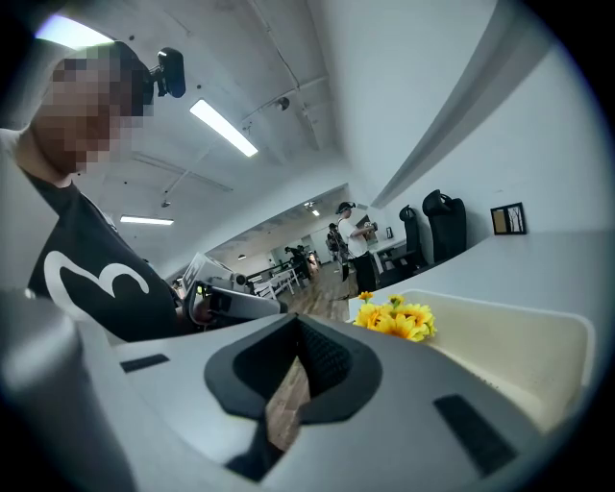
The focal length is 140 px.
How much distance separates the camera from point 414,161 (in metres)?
0.99

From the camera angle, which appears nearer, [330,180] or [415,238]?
[415,238]

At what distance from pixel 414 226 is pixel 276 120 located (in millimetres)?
2591

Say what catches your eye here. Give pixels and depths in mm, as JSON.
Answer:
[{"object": "sunflowers", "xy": [397, 318], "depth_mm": 192}]

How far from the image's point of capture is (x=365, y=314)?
261mm

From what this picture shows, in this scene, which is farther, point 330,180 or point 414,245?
point 330,180

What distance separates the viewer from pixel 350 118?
153.1cm

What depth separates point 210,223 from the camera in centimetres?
372.7

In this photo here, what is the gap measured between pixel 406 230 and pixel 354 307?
1489 mm

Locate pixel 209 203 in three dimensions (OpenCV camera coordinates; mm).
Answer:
(-2710, -1220, 3651)

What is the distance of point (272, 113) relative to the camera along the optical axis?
5.948 feet

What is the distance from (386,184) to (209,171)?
3.30 meters

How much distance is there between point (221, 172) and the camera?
9.148 feet

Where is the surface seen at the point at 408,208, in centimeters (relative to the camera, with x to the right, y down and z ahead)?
(116.8, -42.0, 138.4)

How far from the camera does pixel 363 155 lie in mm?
1797

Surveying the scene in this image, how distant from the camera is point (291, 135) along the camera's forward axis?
2.48m

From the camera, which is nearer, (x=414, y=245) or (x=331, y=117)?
(x=414, y=245)

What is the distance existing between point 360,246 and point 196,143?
3168mm
